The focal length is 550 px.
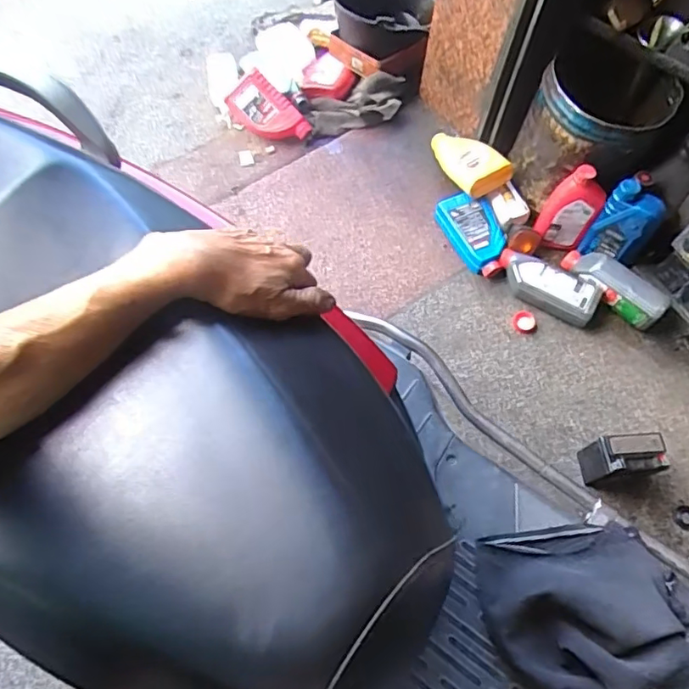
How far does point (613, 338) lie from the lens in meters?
1.215

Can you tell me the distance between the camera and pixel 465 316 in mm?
1249

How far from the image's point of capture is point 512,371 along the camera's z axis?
1.187 meters

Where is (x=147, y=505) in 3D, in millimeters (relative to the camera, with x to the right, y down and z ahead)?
(-123, 101, 346)

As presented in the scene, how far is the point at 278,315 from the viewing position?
40.7cm

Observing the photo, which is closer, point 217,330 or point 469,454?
point 217,330

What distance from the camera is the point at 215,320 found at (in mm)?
386

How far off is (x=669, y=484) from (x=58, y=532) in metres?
1.122

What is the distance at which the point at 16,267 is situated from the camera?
39.6cm

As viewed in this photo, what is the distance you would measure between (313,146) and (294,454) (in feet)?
4.165

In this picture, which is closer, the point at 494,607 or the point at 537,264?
the point at 494,607

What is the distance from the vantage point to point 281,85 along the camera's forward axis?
1.710 m

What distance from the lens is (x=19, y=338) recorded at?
341 mm

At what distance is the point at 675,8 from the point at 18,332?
1197 mm

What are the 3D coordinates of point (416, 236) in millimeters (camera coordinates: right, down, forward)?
(172, -259, 1325)

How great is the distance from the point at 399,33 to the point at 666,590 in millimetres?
1348

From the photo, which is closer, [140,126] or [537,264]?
[537,264]

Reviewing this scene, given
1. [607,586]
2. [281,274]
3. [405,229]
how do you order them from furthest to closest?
[405,229], [607,586], [281,274]

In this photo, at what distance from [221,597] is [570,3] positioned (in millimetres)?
1207

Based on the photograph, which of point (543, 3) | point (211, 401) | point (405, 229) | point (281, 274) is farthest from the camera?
point (405, 229)

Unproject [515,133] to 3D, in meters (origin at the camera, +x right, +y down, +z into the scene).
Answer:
(0.421, -0.519, 1.360)

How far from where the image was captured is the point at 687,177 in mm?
1177

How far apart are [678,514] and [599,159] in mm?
720
